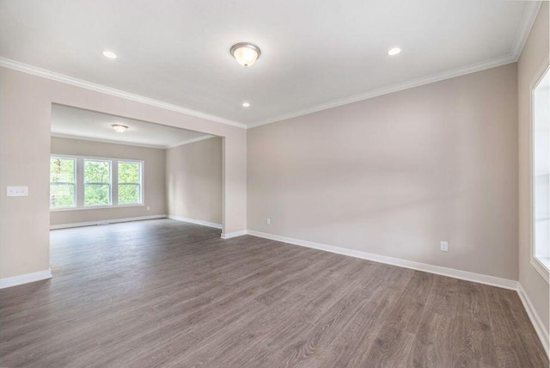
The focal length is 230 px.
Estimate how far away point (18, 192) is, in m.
2.85
